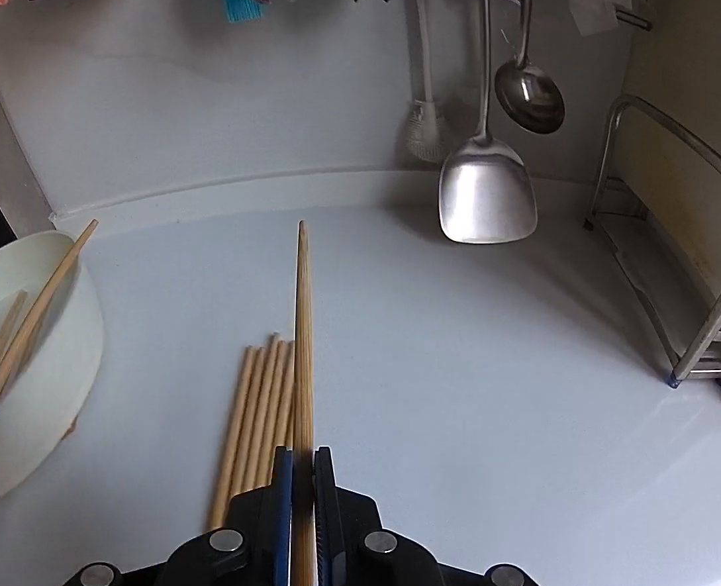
Query: Is the distance from the camera to the point at (x=196, y=256) smaller than the distance from the camera to the point at (x=265, y=564)?
A: No
B: Yes
Result: A
Query: What's the camera's distance to the point at (x=476, y=281)?
A: 57.9 cm
B: 33.8 cm
Result: B
Query: Compute the depth of the point at (x=96, y=240) in camera coordinates.
A: 44.4 cm
B: 24.5 cm
Result: A
Query: How long would a straight line from the point at (x=196, y=256) to the point at (x=476, y=281) be?
A: 12.8 cm
B: 26.7 cm
Result: B
